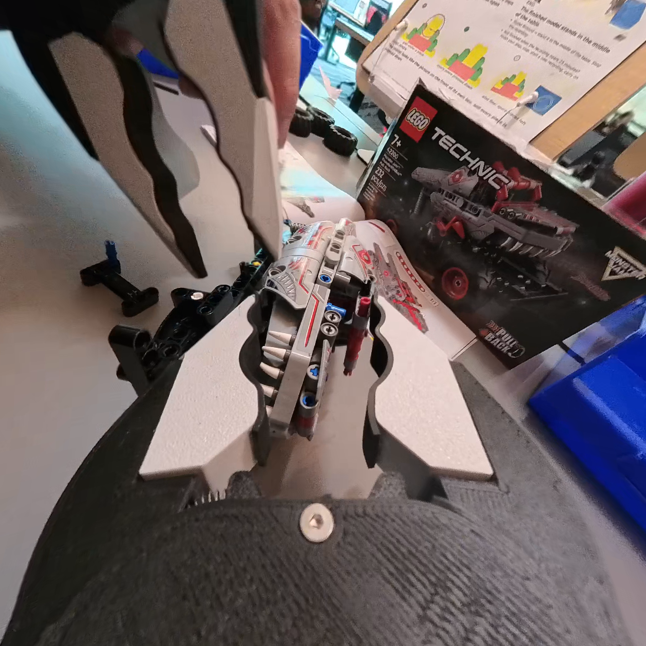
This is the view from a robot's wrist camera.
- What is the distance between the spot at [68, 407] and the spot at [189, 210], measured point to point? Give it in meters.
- roughly 0.182 m
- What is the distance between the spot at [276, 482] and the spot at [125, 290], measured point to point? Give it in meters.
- roughly 0.143 m
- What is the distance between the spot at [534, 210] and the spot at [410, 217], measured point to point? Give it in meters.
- roughly 0.113 m
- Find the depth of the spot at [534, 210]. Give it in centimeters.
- roughly 24.3 cm
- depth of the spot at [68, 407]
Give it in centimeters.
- roughly 13.3 cm
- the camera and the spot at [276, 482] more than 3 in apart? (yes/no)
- yes
